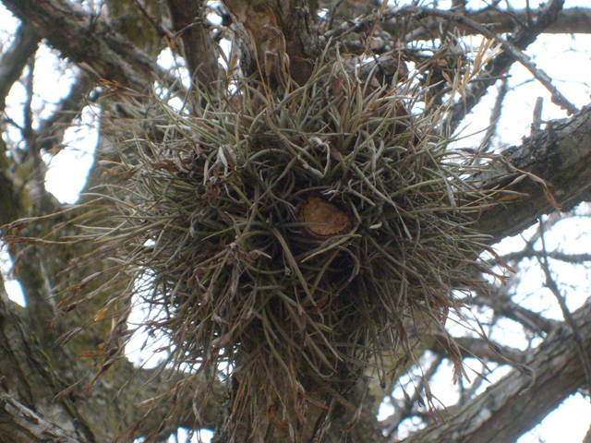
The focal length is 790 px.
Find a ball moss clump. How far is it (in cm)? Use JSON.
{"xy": [297, 234], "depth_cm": 37.2}
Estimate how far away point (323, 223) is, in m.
0.365
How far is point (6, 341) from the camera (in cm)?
41.8
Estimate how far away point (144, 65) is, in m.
0.520
